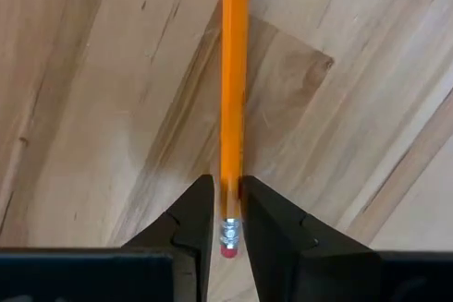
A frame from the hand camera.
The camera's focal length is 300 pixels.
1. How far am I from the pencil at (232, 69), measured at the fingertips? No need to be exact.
0.04 meters
